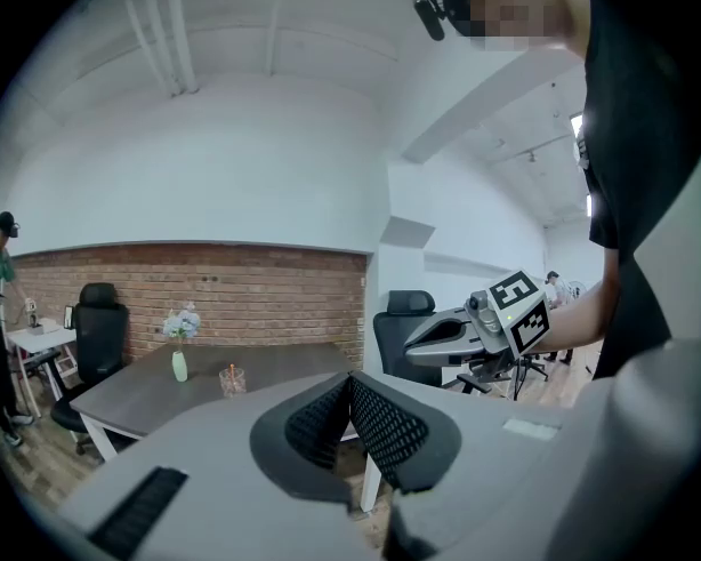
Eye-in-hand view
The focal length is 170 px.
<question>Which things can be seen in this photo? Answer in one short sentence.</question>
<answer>There are tables, black office chairs, a vase of flowers, a small container, a brick wall, people and grippers with black-and-white markers.</answer>
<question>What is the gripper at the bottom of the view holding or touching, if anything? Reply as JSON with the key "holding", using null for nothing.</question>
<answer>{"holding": null}</answer>
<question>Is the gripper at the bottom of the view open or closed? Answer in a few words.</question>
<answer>Closed, with its tips together.</answer>
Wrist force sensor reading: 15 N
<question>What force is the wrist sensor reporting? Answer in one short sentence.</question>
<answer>The wrist force sensor reads 15 N.</answer>
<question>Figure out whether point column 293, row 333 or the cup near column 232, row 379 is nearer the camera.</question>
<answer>Should be the cup near column 232, row 379.</answer>
